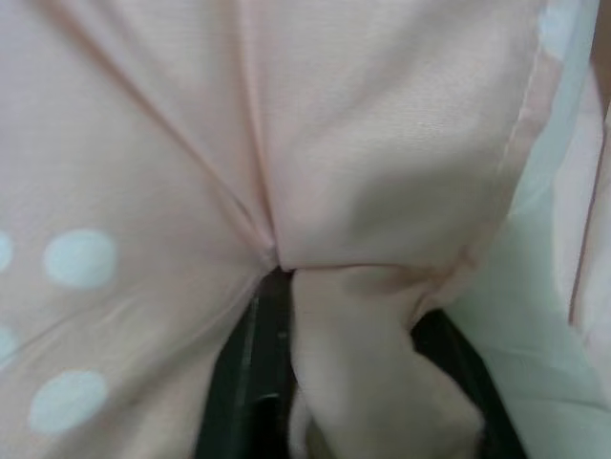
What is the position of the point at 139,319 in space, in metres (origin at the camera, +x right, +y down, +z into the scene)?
(-0.036, 0.021, 0.084)

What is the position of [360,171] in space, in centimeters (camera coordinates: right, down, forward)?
(1.1, -1.0, 7.8)

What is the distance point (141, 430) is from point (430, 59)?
0.295 feet

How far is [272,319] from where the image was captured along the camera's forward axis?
0.073 m

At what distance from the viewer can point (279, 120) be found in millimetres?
80

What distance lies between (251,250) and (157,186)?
2.5 cm

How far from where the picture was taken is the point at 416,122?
0.234 feet

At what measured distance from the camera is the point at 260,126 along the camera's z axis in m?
0.082

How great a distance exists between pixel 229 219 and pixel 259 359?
1.30 inches

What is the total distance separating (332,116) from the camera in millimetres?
76

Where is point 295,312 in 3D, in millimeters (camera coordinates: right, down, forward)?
(-2, 17, 74)

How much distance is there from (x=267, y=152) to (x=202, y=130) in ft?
0.047

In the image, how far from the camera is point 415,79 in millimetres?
71

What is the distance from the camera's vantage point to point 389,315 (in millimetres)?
72

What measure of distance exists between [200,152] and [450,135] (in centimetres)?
5.0

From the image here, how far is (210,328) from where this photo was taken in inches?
3.27

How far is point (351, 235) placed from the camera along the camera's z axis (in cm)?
8.6
